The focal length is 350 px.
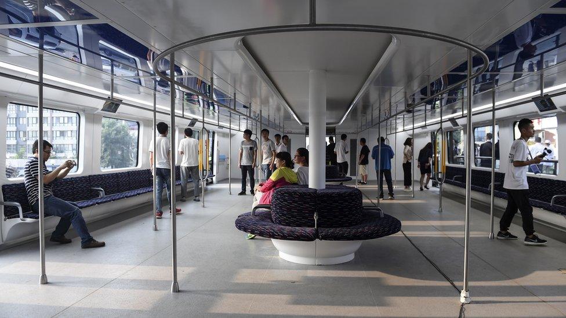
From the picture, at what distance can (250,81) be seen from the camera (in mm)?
6449

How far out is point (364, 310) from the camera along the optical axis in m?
3.05

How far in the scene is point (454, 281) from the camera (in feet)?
12.4

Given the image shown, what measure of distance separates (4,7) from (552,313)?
5363mm

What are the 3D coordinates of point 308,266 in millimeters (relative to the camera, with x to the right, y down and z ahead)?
(313, 1308, 4246)

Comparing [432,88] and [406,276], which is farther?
[432,88]

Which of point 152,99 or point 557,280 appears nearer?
point 557,280

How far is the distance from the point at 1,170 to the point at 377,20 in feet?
19.1

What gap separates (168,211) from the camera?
8.43 m

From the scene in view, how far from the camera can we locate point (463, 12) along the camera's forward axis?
3.17m

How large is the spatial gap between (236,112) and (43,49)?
11.4ft

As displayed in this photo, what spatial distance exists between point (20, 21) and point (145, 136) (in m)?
7.48

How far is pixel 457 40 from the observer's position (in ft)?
8.36

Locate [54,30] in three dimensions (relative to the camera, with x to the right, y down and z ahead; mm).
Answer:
(-2315, -1300, 3553)

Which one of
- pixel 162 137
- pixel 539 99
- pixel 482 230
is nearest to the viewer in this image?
pixel 539 99

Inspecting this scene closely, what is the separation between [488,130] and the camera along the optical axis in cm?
1199

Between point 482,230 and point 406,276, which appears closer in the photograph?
point 406,276

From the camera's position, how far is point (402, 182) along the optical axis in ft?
55.0

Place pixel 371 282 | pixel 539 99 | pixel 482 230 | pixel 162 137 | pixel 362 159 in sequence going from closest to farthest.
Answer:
1. pixel 371 282
2. pixel 539 99
3. pixel 482 230
4. pixel 162 137
5. pixel 362 159

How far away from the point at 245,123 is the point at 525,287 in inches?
555

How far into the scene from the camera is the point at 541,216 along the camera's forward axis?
6.86 metres

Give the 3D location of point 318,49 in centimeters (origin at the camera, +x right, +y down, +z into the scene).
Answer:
(47, -146, 465)

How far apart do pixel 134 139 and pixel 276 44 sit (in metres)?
7.22
